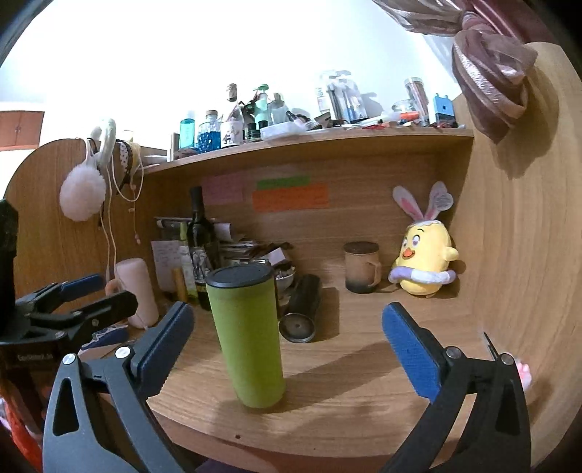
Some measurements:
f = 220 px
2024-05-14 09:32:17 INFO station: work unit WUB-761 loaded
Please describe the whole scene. A green tumbler with a dark lid stands on a curved wooden desk, with a dark bottle, a dark cylinder lying on its side, a mug and a yellow plush toy with pink bunny ears behind it. A wooden shelf above holds bottles, jars and other small items. Black gripper fingers with blue parts reach in from the bottom of the view, and a shiny brownish balloon-like shape hangs at the top right.
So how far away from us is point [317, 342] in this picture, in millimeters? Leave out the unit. 366
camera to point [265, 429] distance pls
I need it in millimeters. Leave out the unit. 191
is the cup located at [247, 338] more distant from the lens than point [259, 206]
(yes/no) No
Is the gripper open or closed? The gripper is open.
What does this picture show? It shows a robot gripper in front of a cluttered wooden desk with a tumbler, a bottle, a mug and a plush toy on it.
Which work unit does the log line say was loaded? The log line says work unit WUB-761 was loaded.
